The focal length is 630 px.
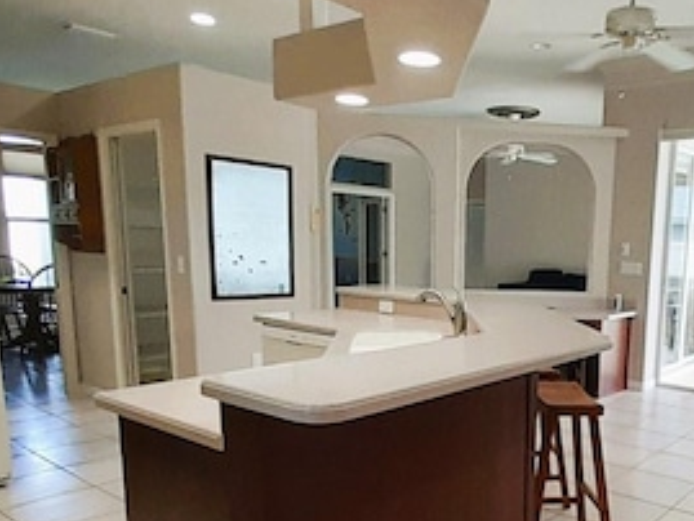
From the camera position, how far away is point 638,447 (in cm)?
389

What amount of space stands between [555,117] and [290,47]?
24.0ft

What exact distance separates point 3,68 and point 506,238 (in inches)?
237

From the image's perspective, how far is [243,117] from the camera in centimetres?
524

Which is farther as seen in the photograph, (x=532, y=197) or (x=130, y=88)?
(x=532, y=197)

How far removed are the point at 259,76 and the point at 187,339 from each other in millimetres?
3127

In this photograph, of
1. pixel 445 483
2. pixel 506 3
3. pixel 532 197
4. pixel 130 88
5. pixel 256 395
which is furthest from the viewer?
pixel 532 197

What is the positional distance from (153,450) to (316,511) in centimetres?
56

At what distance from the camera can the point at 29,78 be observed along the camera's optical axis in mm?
7619

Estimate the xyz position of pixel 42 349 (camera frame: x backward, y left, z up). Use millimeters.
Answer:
(-7860, 3229, -1064)

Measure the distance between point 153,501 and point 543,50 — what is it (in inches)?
191

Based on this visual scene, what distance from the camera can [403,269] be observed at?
8197 mm

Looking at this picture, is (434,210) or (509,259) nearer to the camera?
(434,210)

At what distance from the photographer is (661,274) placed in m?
5.28

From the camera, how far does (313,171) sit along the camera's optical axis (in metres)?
5.71

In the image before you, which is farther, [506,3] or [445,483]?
[506,3]

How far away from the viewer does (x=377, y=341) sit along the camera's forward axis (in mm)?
2883

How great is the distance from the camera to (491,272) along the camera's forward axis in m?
9.22

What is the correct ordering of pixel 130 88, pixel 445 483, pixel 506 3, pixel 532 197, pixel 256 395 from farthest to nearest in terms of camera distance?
pixel 532 197 > pixel 130 88 > pixel 506 3 > pixel 445 483 > pixel 256 395

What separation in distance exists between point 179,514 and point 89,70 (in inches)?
242

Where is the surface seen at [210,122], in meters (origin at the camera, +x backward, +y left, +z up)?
(-5.05, 0.90, 0.96)

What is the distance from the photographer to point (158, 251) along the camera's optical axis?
5.70m

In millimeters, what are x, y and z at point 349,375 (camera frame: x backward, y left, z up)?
(-1601, -22, -296)
